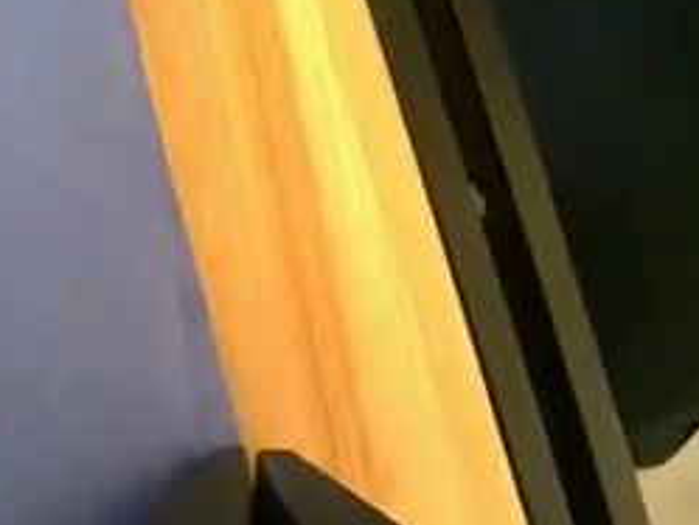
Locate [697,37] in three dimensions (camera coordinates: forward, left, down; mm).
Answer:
(336, -111, -73)

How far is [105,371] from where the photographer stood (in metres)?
0.109

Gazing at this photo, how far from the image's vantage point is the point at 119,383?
0.359ft

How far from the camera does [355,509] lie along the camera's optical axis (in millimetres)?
88

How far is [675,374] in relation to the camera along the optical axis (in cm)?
36.8

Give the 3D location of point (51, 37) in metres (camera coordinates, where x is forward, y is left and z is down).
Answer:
(0.113, 0.038, -0.029)

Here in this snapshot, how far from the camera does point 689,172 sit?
34.5cm

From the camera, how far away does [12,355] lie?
0.340 ft

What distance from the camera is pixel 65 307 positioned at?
10.8 centimetres

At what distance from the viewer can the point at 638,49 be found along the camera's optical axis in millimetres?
338

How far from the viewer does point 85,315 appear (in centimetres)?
10.9
